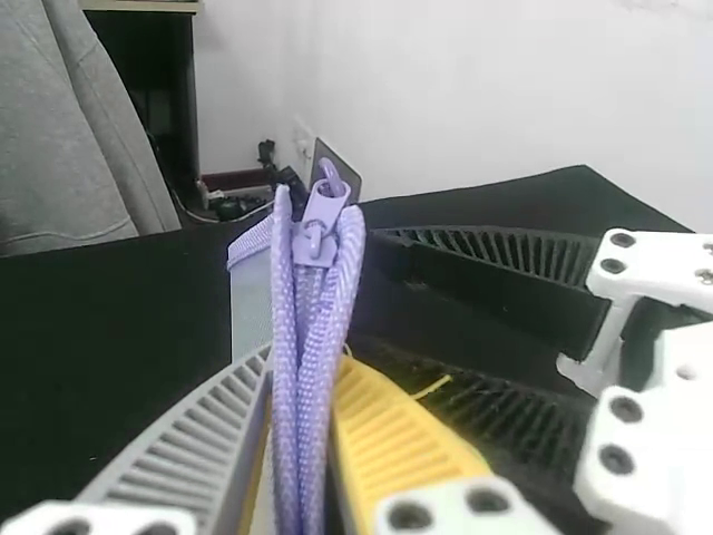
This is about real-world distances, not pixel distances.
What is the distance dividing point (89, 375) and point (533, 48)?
0.74 m

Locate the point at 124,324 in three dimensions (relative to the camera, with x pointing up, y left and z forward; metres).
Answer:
(-0.054, 0.185, 0.428)

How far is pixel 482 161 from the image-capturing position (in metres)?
0.91

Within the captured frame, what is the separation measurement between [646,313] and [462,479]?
0.08 metres

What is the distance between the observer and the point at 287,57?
1553 mm

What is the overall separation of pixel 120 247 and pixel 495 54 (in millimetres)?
663

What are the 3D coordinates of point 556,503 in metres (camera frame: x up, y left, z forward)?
(-0.042, -0.037, 0.089)

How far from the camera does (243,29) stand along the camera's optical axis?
1.55 meters

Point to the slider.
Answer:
(322,212)

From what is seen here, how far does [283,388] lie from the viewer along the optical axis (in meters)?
0.11

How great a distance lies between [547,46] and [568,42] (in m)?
0.04

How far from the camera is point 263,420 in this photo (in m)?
0.11

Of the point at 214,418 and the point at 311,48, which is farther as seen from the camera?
the point at 311,48

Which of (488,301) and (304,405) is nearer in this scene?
(304,405)

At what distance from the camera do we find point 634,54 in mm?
637

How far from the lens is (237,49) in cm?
156.7

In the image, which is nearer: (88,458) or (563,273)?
(563,273)

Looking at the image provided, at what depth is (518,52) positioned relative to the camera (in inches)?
31.31
